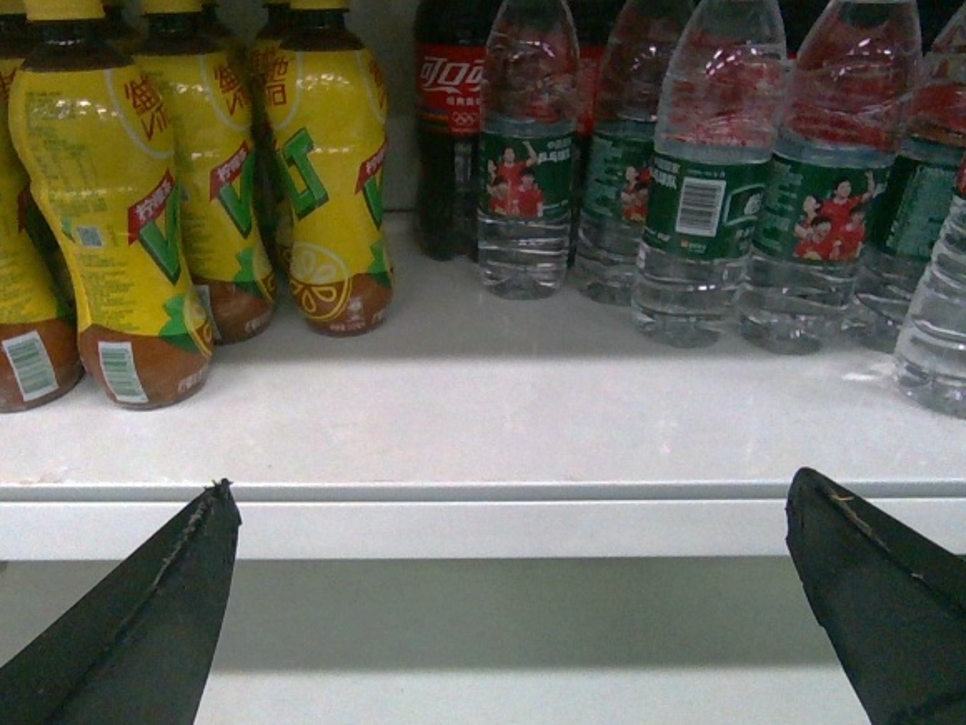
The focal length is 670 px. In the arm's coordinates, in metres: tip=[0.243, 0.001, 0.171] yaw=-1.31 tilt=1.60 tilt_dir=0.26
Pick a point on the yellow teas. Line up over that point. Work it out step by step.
Yellow teas: at (119, 197)
Where the gripper would land: below the image
Error right in the image ~ -0.154 m
Error up in the image ~ 0.219 m
Image right, in the arm's axes = (cos(yaw), sin(yaw)) = (cos(-1.31), sin(-1.31)) = (0.258, -0.966)
Image up, in the arm's axes = (-sin(yaw), cos(yaw)) = (0.966, 0.258)
Move = error right * image right + error up * image up = -0.154 * (0.258, -0.966) + 0.219 * (0.966, 0.258) = (0.172, 0.205) m
Target = tip + move = (0.243, 0.001) + (0.172, 0.205) = (0.415, 0.206) m
Distance to move = sqrt(0.172**2 + 0.205**2) = 0.268 m
Lined up to begin with (within 0.02 m)? 0.268 >= 0.02, so no
